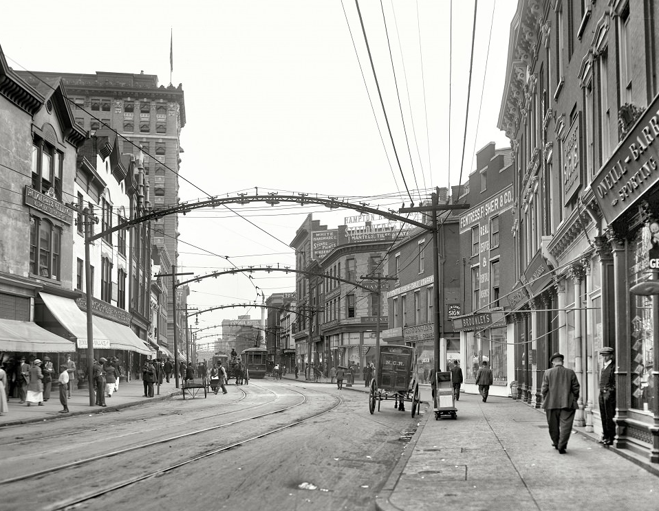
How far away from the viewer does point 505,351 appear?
1352 inches

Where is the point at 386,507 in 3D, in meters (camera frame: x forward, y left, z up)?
(8.27, -0.61, -2.70)

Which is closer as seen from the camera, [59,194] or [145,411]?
[145,411]

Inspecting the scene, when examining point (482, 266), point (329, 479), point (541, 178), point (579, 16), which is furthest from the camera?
point (482, 266)

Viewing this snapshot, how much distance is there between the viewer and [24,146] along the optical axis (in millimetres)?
28981

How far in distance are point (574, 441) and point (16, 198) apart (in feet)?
71.6

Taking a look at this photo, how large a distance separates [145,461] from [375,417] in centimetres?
1165

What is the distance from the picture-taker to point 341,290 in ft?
240

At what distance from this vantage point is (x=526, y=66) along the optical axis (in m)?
27.1

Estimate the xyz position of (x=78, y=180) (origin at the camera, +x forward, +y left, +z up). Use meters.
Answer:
(35.95, 11.65, 3.50)

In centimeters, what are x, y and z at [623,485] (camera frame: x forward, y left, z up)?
(952, -362, -283)

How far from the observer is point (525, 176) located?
28.1 metres

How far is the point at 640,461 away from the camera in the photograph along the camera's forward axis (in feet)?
36.4

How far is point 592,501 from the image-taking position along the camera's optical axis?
8509 millimetres

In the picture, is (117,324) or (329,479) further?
(117,324)

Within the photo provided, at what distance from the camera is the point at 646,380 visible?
11824mm

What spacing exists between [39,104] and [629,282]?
2418cm

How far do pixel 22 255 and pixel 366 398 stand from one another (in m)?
16.5

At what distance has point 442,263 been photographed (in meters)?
40.9

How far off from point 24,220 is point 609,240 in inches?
877

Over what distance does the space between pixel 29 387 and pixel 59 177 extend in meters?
10.5

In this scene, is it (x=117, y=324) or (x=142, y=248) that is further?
(x=142, y=248)

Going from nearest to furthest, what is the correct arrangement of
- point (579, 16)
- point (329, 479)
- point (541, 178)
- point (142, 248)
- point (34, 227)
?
1. point (329, 479)
2. point (579, 16)
3. point (541, 178)
4. point (34, 227)
5. point (142, 248)
